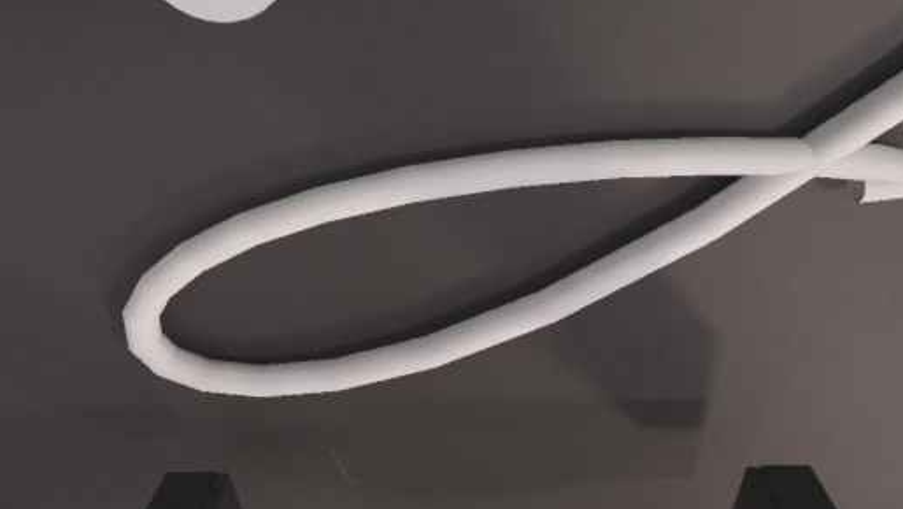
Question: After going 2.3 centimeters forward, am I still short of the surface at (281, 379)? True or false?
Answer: false

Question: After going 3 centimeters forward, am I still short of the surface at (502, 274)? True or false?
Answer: false

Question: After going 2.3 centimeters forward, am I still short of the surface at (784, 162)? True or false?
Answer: false

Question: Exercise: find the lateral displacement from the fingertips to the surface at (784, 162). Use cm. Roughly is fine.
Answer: right 4

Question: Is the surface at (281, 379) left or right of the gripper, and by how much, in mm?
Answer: left 37

